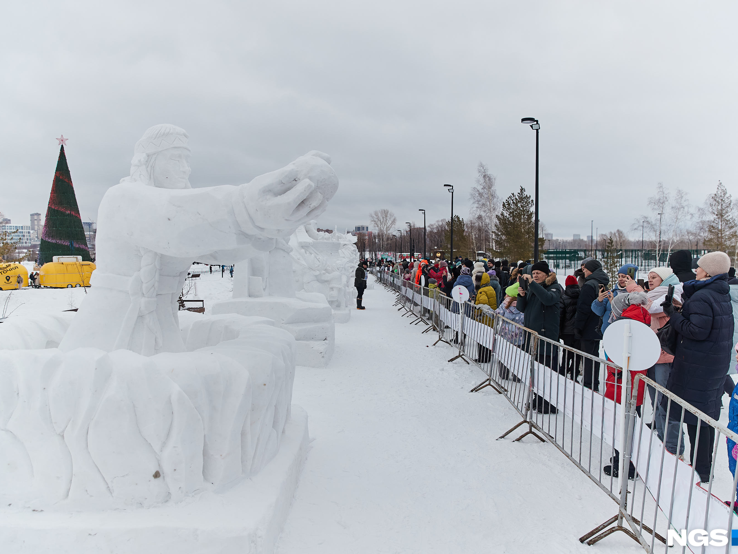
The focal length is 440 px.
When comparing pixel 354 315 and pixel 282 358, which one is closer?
pixel 282 358

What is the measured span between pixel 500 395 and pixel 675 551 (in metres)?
2.93

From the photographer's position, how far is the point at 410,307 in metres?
13.4

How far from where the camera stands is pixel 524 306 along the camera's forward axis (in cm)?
522

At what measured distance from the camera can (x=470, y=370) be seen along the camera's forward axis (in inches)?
252

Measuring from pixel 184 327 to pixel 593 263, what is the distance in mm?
4525

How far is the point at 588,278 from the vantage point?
5114mm

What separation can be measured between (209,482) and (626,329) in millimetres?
2445

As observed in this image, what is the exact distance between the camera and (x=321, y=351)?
20.8ft

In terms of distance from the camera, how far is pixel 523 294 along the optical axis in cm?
524

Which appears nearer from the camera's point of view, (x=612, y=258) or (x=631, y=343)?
(x=631, y=343)

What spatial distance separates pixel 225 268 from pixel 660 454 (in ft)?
128

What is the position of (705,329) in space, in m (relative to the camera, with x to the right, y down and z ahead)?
(2.39, 0.37, 3.08)

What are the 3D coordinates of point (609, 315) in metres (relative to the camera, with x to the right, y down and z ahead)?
(2.44, 0.39, 4.42)

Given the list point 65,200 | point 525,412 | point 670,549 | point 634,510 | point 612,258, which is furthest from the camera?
point 65,200

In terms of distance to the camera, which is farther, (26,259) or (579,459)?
(26,259)

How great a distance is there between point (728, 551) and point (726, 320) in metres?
1.93

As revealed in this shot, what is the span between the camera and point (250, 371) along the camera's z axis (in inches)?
88.6

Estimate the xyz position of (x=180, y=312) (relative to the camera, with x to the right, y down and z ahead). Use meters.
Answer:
(-1.53, 0.28, 3.56)

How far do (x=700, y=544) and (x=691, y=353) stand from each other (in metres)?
1.59

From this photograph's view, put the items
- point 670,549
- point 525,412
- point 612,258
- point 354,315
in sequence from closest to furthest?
point 670,549
point 525,412
point 354,315
point 612,258

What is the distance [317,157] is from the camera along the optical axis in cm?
214

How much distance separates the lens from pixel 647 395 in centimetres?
262
